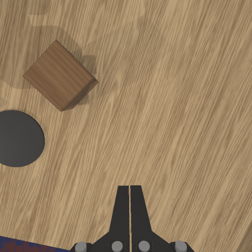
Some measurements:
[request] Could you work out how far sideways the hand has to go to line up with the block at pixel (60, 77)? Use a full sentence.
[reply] The off-center distance of the block at pixel (60, 77) from the gripper centerline is 81 mm left.
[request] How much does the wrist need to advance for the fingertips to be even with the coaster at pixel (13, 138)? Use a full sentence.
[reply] In the pointing direction, the distance still to close between the jaws and the coaster at pixel (13, 138) is 135 mm.
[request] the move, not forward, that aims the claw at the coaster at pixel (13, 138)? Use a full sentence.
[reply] Before approaching the coaster at pixel (13, 138), the arm must first move 182 mm left and 5 mm up.
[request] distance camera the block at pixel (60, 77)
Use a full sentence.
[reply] The camera is separated from the block at pixel (60, 77) by 186 mm.
